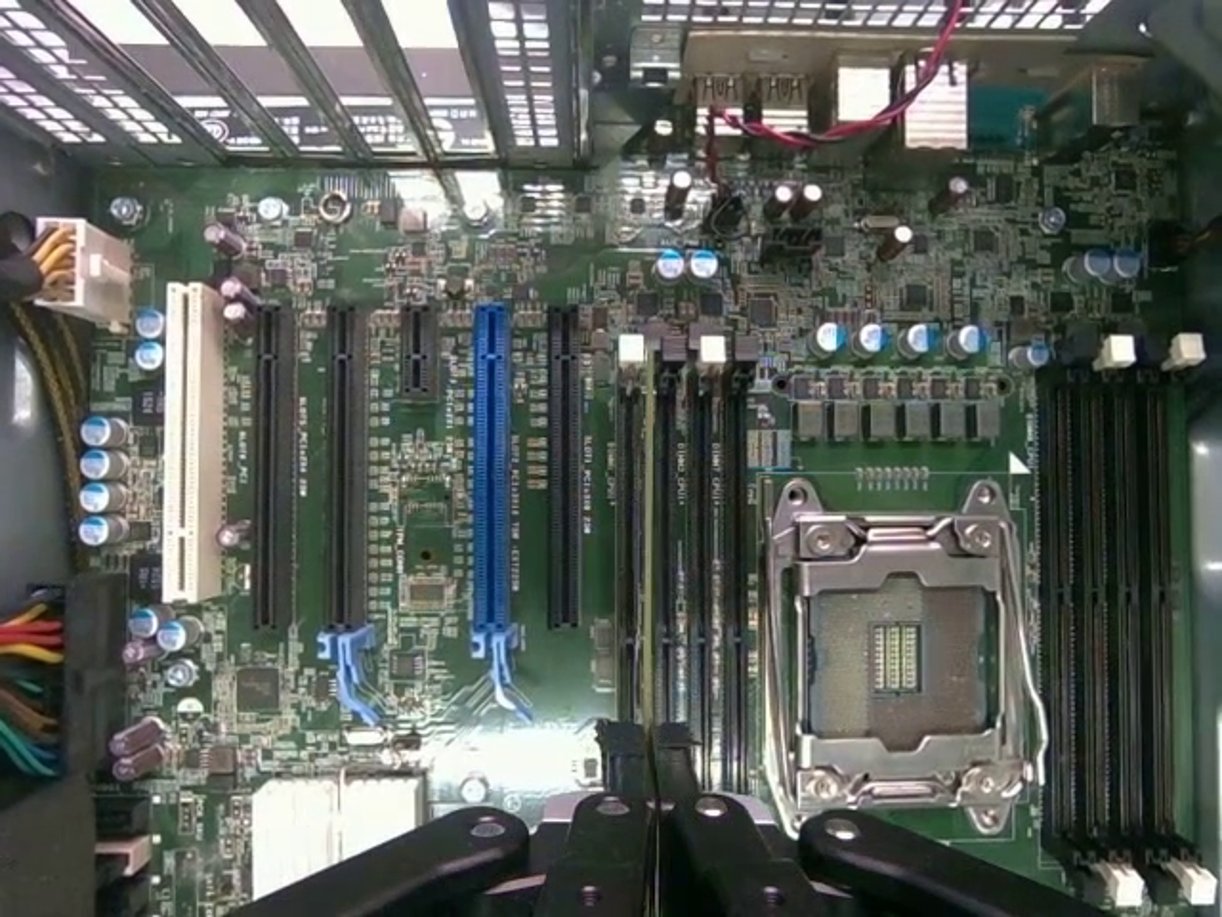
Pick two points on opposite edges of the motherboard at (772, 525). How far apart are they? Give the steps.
Real span ~ 31.9 cm
Opposite edges: (82, 534), (1186, 520)
Apparent span = sqrt((1186 - 82)**2 + (534 - 520)**2) = 1104 px
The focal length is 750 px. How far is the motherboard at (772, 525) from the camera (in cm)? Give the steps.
Depth = focal length * real span / apparent span = 750 * 31.9 / 1104 = 21.7 cm
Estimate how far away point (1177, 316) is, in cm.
22.8
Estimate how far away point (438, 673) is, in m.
0.216
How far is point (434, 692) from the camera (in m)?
0.216
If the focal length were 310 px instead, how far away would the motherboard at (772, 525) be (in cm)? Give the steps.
Depth = focal length * real span / apparent span = 310 * 31.9 / 1104 = 9.0 cm
